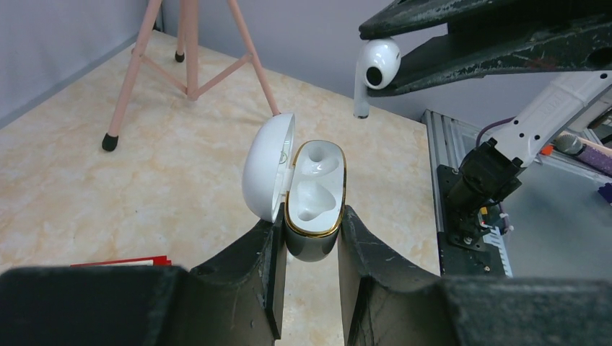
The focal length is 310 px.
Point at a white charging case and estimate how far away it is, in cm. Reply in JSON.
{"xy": [304, 182], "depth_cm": 12.7}
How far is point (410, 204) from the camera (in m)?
0.577
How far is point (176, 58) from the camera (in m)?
0.684
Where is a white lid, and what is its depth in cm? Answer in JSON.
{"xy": [268, 158], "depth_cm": 11.2}
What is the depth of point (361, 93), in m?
0.113
